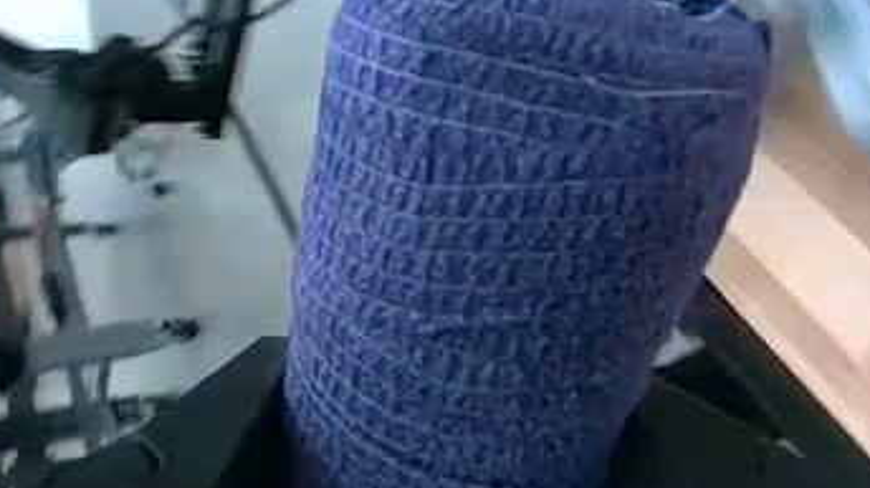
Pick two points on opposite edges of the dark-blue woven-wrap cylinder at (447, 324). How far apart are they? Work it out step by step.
True span ≈ 3.3 cm
Endpoints: (294, 297), (650, 361)
Apparent span = sqrt((650 - 294)^2 + (361 - 297)^2) = 362 px
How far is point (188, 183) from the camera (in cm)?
304.8
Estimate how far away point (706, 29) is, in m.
0.064
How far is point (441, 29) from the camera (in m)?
0.064
